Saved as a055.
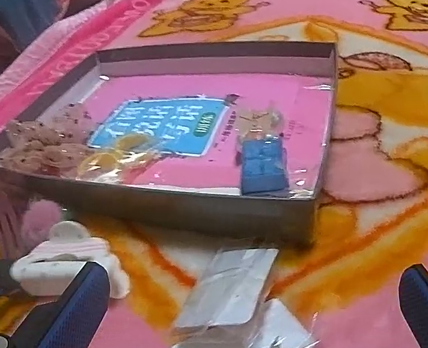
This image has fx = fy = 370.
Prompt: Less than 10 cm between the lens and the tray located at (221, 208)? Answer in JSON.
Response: {"estimate": false}

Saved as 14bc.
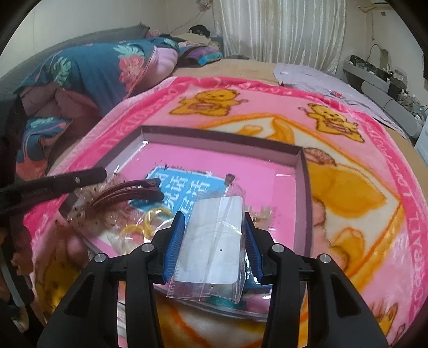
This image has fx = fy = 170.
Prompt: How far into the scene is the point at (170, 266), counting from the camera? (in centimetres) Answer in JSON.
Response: {"estimate_cm": 7.3}

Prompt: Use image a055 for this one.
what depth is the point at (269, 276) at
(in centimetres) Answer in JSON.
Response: {"estimate_cm": 17.9}

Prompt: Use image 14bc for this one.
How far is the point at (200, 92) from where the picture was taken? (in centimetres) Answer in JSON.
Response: {"estimate_cm": 50.7}

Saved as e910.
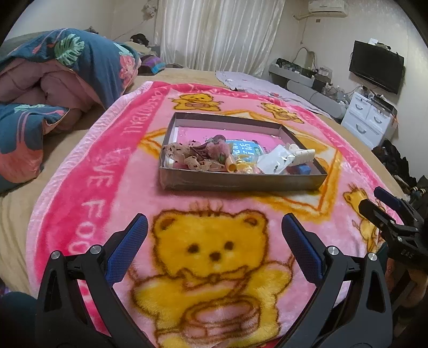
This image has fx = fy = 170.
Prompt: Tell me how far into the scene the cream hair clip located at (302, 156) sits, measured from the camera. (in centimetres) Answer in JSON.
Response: {"estimate_cm": 28.3}

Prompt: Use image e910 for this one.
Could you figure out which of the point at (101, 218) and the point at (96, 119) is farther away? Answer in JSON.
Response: {"estimate": "point at (96, 119)"}

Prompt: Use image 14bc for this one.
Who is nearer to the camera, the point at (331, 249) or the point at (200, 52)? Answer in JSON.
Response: {"estimate": "point at (331, 249)"}

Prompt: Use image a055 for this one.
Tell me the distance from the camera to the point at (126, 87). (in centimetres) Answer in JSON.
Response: {"estimate_cm": 42.3}

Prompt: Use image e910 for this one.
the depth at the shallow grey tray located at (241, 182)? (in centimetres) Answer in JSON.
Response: {"estimate_cm": 23.6}

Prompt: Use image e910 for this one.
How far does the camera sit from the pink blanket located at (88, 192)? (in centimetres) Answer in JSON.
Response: {"estimate_cm": 19.9}

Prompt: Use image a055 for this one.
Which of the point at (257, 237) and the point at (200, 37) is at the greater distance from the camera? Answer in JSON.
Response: {"estimate": "point at (200, 37)"}

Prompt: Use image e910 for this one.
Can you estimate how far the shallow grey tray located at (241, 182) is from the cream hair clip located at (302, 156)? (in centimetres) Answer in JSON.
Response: {"estimate_cm": 14.6}

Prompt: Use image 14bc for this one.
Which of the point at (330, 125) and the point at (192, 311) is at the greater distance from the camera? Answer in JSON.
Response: {"estimate": "point at (330, 125)"}

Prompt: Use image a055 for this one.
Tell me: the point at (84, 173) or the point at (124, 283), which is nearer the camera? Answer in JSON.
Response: {"estimate": "point at (124, 283)"}

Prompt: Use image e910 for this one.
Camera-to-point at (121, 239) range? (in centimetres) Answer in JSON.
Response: {"estimate_cm": 7.5}

